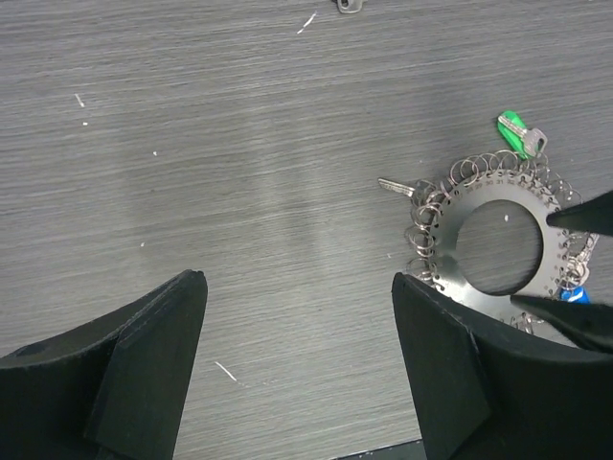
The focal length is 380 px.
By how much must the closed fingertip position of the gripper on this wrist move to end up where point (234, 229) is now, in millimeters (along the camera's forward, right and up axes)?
(155, -56, 20)

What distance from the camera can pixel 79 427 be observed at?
6.6cm

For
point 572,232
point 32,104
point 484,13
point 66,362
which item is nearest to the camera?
point 66,362

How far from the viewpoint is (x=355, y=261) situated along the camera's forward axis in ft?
1.05

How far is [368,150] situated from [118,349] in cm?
26.8

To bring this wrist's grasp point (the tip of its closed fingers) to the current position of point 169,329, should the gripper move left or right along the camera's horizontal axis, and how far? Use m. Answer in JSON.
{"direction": "left", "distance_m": 0.036}

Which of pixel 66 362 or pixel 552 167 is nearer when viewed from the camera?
pixel 66 362

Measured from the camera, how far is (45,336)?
293mm

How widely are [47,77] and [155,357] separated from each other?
0.920 feet

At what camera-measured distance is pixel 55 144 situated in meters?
0.28

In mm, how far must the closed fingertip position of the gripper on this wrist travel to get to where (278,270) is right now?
164

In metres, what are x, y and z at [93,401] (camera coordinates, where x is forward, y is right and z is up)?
(0.069, -0.039, -0.031)

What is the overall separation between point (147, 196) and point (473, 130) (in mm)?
278

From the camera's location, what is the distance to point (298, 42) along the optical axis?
0.30m

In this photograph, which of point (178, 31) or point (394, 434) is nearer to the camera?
point (178, 31)

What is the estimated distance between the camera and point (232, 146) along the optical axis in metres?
0.30

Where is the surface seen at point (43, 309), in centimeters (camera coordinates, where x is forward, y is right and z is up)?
(29.1, -20.6, -6.0)

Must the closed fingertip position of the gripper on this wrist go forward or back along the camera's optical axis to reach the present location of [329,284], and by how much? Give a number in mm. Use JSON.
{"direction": "forward", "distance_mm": 169}

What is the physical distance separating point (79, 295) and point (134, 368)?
0.25 m

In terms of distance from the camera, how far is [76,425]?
65mm

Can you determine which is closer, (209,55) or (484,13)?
(209,55)

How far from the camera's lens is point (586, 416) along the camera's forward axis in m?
0.05

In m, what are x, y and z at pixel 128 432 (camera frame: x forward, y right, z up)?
(0.083, -0.040, -0.045)

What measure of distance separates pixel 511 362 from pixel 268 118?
0.27 m

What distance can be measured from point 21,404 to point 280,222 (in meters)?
0.26

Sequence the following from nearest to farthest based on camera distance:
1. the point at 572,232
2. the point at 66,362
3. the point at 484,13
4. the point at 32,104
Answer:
the point at 66,362 → the point at 32,104 → the point at 484,13 → the point at 572,232

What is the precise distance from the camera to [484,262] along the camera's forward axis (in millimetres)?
335
